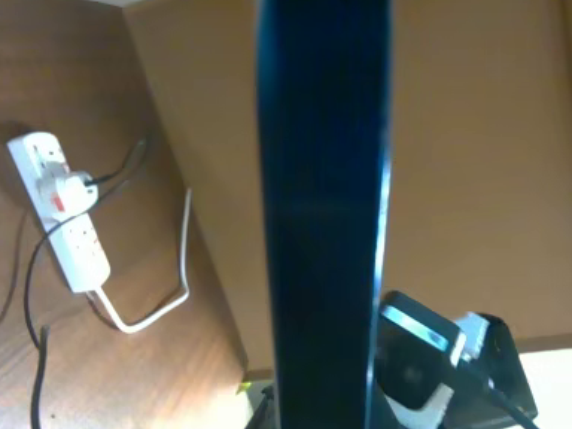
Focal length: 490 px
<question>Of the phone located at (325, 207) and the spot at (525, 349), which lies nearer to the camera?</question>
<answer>the phone located at (325, 207)</answer>
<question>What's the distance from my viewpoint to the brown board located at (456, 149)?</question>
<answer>~0.866 m</answer>
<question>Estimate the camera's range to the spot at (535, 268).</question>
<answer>~0.889 m</answer>
